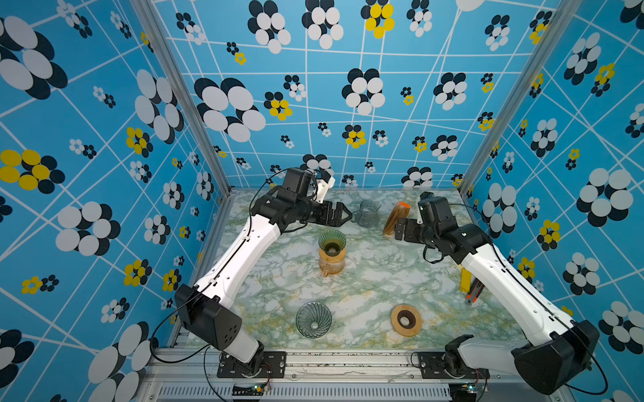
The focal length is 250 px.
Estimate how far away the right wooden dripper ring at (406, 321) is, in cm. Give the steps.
Edges: (390, 321), (421, 321)
Real size ≈ 10.0 cm
Size in the image = 421 - 390 = 31 px
Depth = focal length × real size / size in the image = 250 × 10.0 / 31 = 80.6 cm
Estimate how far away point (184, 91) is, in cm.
87.5
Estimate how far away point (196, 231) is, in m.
1.033
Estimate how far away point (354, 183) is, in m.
1.256
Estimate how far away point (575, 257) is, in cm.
69.9
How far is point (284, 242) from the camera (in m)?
1.039
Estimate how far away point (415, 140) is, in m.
1.063
